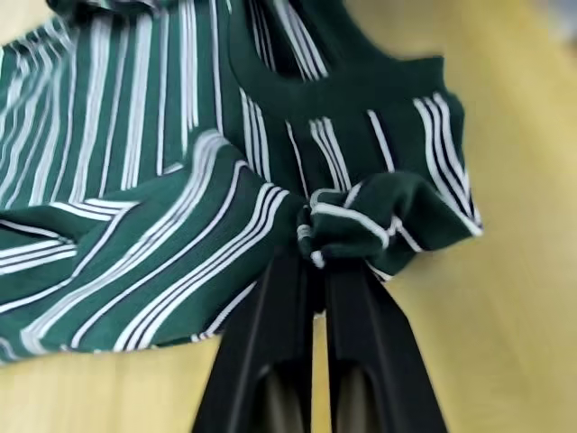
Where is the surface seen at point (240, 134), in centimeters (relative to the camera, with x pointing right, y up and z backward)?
(-3.5, 5.9, -16.9)

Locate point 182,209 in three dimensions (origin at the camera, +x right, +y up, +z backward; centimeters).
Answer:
(-6.4, 1.1, -15.3)

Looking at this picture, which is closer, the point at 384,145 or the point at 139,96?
the point at 384,145

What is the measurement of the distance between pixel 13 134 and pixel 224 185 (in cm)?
22.3

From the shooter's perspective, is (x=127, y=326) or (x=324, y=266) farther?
(x=127, y=326)

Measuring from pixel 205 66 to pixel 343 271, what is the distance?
0.196 m

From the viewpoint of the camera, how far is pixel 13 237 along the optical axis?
0.568 ft

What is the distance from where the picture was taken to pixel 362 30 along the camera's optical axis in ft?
0.542

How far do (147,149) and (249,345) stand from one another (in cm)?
17.9

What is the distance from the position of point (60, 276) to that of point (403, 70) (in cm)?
22.9

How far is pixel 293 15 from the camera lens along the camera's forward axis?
0.571 feet

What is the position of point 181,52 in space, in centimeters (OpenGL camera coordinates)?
(-8.9, 13.6, -21.1)

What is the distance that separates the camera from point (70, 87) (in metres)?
0.235

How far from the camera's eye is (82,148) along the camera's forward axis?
8.05 inches

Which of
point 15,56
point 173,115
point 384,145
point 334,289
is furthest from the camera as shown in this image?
point 15,56

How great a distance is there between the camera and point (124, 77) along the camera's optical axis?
22.2 cm

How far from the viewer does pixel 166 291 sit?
5.47 inches

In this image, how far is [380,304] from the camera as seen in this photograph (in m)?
0.064

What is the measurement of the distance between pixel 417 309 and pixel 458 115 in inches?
3.89

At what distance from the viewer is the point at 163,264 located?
14.5 centimetres

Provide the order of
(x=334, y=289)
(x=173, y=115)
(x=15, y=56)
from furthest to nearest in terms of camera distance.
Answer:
(x=15, y=56) > (x=173, y=115) > (x=334, y=289)

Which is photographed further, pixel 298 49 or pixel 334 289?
pixel 298 49
